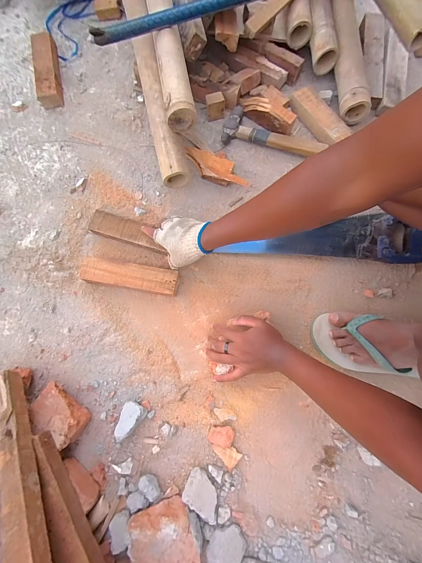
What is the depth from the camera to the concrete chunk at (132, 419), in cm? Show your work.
Opposite edges: (140, 405), (114, 438)
Actual size parallel to the image plane ≈ 8.7 cm
Size in the image = √((140 − 114)² + (438 − 405)²) = 42 px
Focal length ≈ 240 px
Depth = focal length × actual size ÷ size in the image = 240 × 8.7 ÷ 42 = 49.7 cm
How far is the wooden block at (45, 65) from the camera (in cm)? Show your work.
Opposite edges: (41, 32), (51, 109)
Actual size parallel to the image plane ≈ 23.0 cm
Size in the image = √((51 − 41)² + (109 − 32)²) = 78 px
Depth = focal length × actual size ÷ size in the image = 240 × 23.0 ÷ 78 = 70.8 cm
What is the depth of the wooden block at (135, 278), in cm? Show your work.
Opposite edges: (80, 267), (178, 283)
Actual size parallel to the image plane ≈ 23.5 cm
Size in the image = √((178 − 80)² + (283 − 267)²) = 99 px
Depth = focal length × actual size ÷ size in the image = 240 × 23.5 ÷ 99 = 57.0 cm
